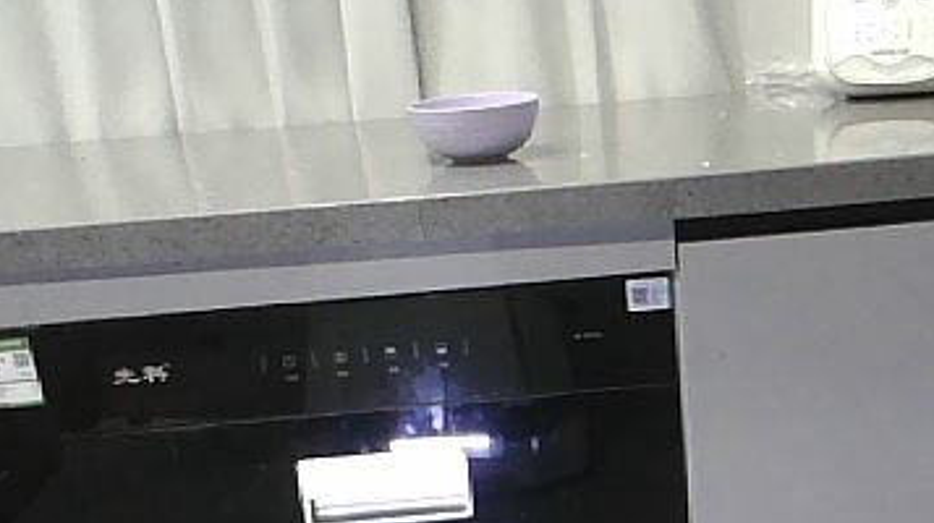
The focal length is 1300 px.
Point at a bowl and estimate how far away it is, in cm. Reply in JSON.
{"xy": [464, 126], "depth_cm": 125.9}
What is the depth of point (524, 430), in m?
1.252
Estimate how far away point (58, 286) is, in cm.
117.0
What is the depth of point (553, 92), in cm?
174.8
